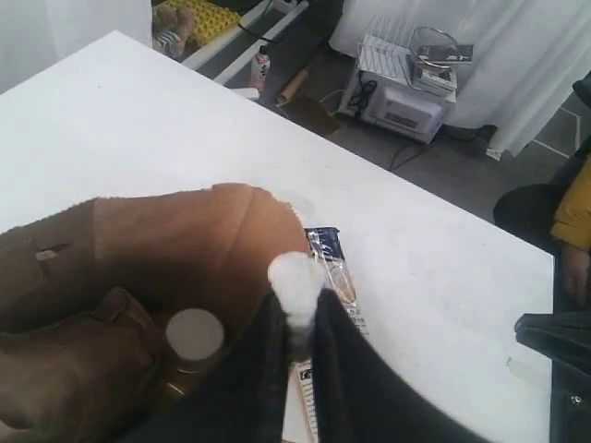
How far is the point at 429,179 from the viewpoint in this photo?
179.4 centimetres

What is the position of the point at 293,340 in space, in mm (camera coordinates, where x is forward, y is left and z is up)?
(89, 0, -27)

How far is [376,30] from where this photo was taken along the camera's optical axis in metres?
1.983

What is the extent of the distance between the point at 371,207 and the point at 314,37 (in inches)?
68.14

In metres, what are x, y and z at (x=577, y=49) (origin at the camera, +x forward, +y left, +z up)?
(1.662, -1.025, 0.550)

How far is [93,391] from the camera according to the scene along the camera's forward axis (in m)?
0.216

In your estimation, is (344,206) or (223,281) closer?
(223,281)

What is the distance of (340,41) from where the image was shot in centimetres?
209.8

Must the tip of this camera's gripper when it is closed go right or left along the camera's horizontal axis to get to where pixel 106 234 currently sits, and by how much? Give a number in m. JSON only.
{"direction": "left", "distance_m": 0.093}

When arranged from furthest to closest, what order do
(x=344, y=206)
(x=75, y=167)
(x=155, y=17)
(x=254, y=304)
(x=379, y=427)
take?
(x=155, y=17) > (x=344, y=206) > (x=75, y=167) > (x=254, y=304) > (x=379, y=427)

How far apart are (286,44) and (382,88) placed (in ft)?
1.764

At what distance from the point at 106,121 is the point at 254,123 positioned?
20.1cm

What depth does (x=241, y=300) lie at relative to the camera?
0.285 metres

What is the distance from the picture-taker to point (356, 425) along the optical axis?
0.063 m

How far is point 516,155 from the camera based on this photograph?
2.039 m

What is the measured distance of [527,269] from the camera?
61.5 cm

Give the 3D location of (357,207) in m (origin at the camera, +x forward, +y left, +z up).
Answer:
(0.614, -0.086, -0.008)

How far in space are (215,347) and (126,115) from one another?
432 mm

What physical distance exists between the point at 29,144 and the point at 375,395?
1.925 feet

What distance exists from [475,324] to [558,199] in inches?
24.02

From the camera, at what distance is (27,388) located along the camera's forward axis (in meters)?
0.191

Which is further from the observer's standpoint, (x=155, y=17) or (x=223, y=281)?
(x=155, y=17)

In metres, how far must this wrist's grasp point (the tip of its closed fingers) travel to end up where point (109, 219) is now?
0.130

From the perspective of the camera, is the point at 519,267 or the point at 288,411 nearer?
the point at 288,411

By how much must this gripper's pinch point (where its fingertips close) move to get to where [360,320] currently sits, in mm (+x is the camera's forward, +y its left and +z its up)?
(356, -67, -93)

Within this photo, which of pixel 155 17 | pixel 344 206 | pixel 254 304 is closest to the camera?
pixel 254 304

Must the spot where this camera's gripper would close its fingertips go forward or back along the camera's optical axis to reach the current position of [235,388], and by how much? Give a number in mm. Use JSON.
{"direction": "back", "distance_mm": 47}
